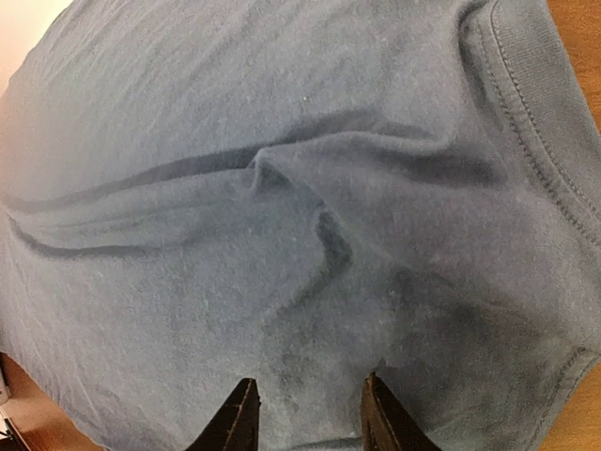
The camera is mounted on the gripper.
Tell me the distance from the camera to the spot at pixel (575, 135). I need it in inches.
The range from the camera to the spot at pixel (575, 135) is 2.9 inches.
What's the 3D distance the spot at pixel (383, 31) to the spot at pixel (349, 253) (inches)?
Measured point to point, the spot at pixel (383, 31) and the spot at pixel (349, 253) are 3.3 inches apart.
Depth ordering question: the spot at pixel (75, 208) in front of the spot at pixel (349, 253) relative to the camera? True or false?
False.
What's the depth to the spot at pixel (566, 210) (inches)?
The spot at pixel (566, 210) appears at a camera distance of 2.9 inches.
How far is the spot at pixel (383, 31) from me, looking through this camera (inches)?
The distance from the camera to the spot at pixel (383, 31) is 4.0 inches.
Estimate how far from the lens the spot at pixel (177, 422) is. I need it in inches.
The camera is separated from the spot at pixel (177, 422) by 5.5 inches.
